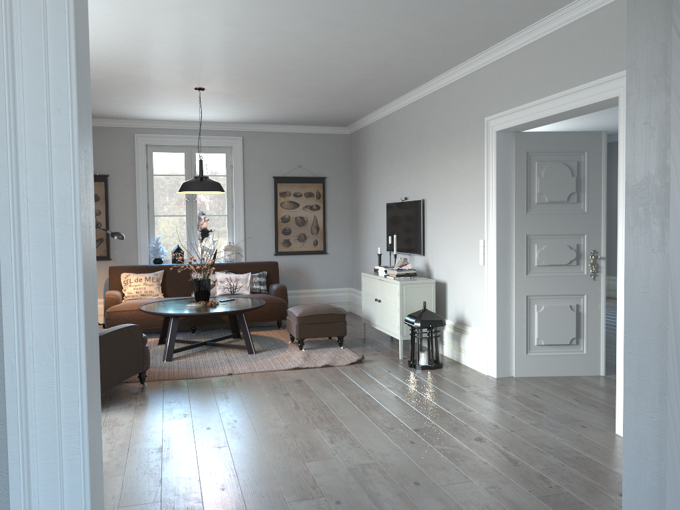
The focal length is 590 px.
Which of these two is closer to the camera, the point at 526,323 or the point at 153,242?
the point at 526,323

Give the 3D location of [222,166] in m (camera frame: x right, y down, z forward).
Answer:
(-1.66, -1.20, 8.31)

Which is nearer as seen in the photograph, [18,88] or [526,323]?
[18,88]

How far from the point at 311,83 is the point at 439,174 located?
159 centimetres

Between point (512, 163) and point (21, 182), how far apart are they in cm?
440

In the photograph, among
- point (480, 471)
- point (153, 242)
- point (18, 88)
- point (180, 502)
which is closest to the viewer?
point (18, 88)

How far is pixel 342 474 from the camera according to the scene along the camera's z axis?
3.10m

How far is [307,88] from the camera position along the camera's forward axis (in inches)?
243

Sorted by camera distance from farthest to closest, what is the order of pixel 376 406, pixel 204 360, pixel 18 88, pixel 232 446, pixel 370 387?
1. pixel 204 360
2. pixel 370 387
3. pixel 376 406
4. pixel 232 446
5. pixel 18 88

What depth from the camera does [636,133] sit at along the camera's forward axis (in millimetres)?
1687

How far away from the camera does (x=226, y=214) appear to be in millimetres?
8353

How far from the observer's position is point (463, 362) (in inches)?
215

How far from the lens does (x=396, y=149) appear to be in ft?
23.0

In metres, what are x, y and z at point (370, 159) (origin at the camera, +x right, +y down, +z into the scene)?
(0.41, -1.24, 7.90)

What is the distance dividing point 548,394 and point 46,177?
165 inches

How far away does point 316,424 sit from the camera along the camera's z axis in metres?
3.89

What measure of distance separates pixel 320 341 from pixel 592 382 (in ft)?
9.42

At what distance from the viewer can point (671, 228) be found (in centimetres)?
156

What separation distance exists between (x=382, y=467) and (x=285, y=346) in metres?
3.22

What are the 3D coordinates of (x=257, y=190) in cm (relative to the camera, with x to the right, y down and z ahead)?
(-117, -86, 842)

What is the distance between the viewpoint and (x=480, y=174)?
516 centimetres

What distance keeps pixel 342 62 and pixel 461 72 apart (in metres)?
1.11
